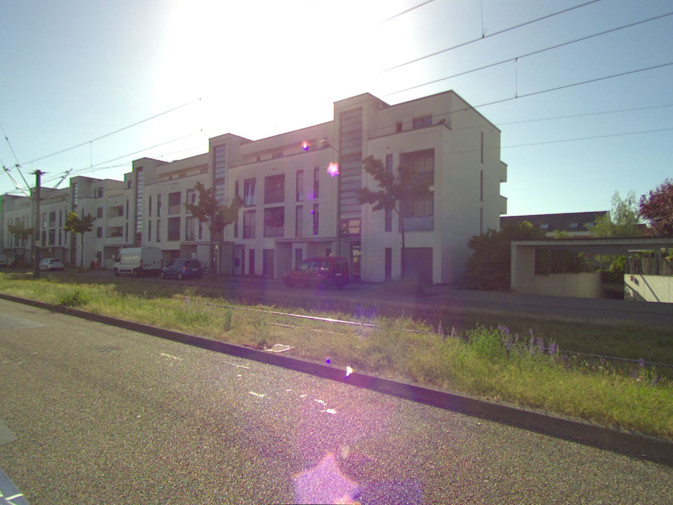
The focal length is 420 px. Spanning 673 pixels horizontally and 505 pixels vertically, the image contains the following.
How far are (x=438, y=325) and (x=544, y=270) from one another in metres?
17.3

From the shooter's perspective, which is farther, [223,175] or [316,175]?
[223,175]

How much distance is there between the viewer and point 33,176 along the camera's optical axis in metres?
27.6

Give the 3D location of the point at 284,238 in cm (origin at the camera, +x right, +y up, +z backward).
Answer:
(-433, 115, -3462)

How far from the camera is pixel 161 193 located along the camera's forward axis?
46397 mm

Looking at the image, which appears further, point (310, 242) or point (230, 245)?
point (230, 245)

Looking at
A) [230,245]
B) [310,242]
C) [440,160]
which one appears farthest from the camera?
[230,245]

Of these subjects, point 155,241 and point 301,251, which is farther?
point 155,241

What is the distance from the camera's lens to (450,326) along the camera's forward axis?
981 cm

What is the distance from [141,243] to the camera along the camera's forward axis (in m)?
48.6

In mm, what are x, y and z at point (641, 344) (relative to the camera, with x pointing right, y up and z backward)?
(5481, -1601, -7885)

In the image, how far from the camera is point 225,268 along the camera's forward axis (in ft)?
116

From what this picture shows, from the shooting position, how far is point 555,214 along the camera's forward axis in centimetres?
7075

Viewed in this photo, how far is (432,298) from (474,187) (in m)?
15.0

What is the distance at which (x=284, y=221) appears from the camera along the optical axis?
1363 inches

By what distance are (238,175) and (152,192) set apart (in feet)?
50.1

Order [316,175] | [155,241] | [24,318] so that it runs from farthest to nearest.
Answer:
[155,241] → [316,175] → [24,318]

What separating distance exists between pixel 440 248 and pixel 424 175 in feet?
15.4

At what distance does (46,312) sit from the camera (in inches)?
423

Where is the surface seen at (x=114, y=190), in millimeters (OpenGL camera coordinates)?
(-31920, 8722, -58657)

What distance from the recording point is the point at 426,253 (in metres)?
27.2

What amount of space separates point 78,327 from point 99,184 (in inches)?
2349

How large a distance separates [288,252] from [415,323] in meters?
22.7
